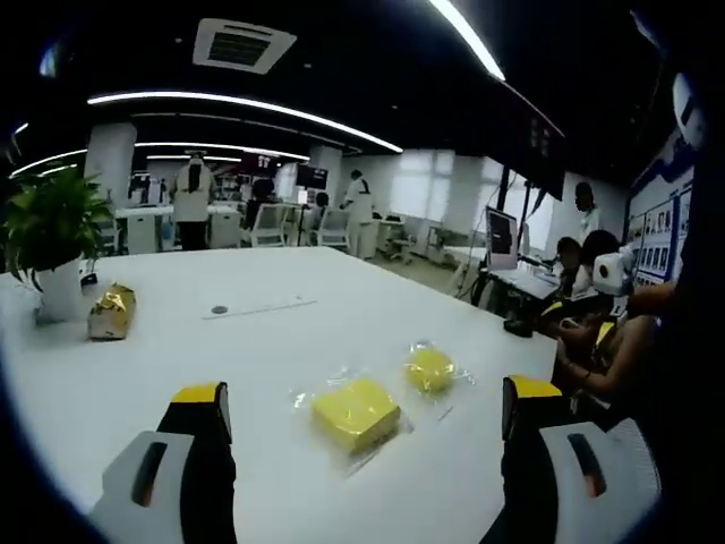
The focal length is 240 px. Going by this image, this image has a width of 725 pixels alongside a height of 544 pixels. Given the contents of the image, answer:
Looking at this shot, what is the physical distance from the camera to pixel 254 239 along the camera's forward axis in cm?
241.4

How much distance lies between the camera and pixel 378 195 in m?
5.96

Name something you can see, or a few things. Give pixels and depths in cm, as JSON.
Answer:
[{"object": "square block", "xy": [355, 411], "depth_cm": 23.8}]

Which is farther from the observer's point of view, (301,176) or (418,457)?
(301,176)

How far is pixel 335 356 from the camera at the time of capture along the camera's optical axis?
0.40 metres

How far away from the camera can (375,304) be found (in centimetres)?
65.4

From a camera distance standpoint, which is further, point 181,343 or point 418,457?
point 181,343

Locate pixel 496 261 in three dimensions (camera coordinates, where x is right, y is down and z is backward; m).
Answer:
(0.497, -0.042, -0.827)

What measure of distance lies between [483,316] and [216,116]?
5.52 m

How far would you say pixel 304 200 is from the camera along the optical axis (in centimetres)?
362.7

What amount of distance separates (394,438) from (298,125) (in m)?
5.95

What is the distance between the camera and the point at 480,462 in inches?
7.92

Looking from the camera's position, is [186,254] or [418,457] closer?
[418,457]

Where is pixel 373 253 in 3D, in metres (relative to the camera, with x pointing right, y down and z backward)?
(0.113, -0.356, -4.512)

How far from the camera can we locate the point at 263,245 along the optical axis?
256.2cm

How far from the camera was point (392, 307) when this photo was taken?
25.36 inches

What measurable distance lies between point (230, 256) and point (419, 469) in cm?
93.5

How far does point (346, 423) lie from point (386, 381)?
147 mm
